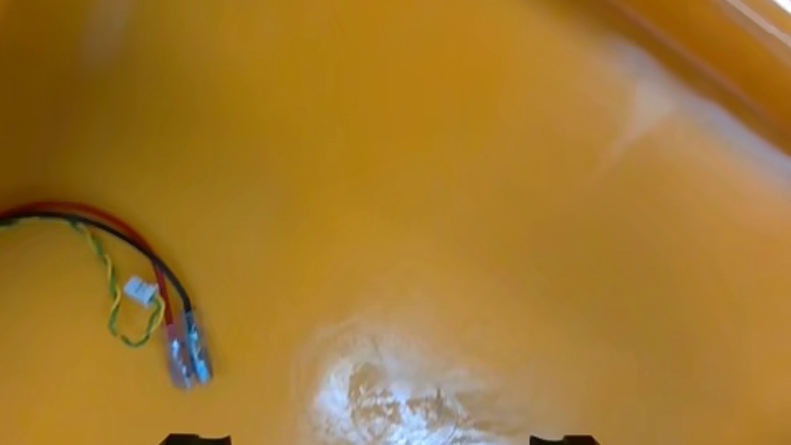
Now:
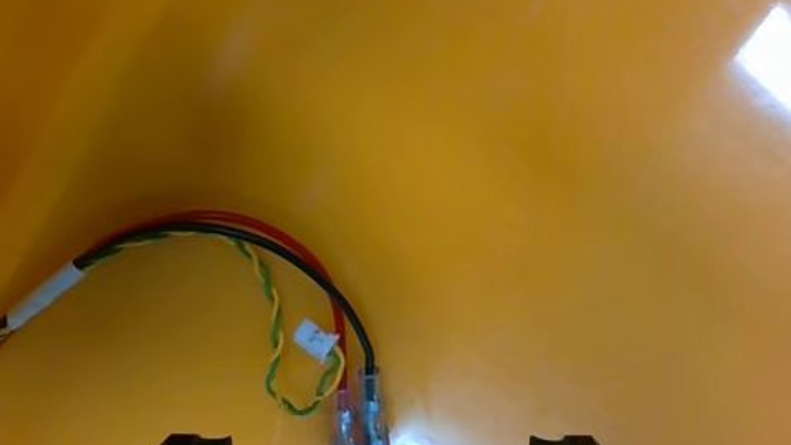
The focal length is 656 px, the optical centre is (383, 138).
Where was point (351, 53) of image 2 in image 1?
[137, 78]
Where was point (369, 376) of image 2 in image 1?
[188, 313]
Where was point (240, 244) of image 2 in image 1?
[74, 223]
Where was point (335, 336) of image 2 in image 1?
[154, 286]
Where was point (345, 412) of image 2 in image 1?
[174, 342]
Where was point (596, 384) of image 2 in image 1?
[358, 306]
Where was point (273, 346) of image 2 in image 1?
[113, 298]
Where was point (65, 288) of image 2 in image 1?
out of view
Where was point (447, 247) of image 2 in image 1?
[231, 214]
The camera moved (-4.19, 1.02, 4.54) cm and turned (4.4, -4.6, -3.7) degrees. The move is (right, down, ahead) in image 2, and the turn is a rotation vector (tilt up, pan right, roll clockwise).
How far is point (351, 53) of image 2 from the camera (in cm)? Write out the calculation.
Same point in image 1: (137, 78)
Lens distortion: small
Without the rotation = (137, 78) rotated by (-4.4, 4.6, 3.7) degrees = (199, 116)
Disparity in x = 199 - 351 = -152 px
Pixels from centre = 199 - 383 = -184 px
Depth = (focal length * move right - pixels from centre * move ahead) / disparity = (656 * (-4.19) - (-184) * 4.54) / (-152) = (-2748.64 - (-835.36)) / (-152) = -1913.28 / (-152) = 12.6 cm
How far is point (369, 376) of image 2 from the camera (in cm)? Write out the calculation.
Same point in image 1: (188, 313)
Lens distortion: small
Without the rotation = (188, 313) rotated by (-4.4, 4.6, 3.7) degrees = (228, 352)
Disparity in x = 228 - 369 = -141 px
Pixels from centre = 228 - 383 = -155 px
Depth = (focal length * move right - pixels from centre * move ahead) / disparity = (656 * (-4.19) - (-155) * 4.54) / (-141) = (-2748.64 - (-703.7)) / (-141) = -2044.94 / (-141) = 14.5 cm
